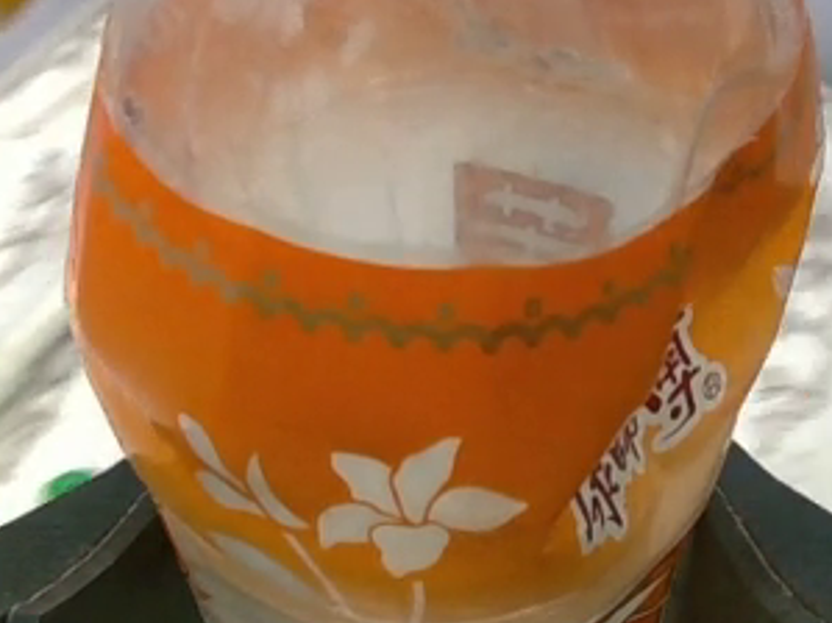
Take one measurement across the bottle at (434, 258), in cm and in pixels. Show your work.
True size: about 5.6 cm
Endpoints: (73, 258), (797, 258)
Apparent size = 797 - 73 = 724 px
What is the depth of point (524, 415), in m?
0.07
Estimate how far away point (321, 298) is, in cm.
6.8
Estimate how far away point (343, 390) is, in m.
0.07
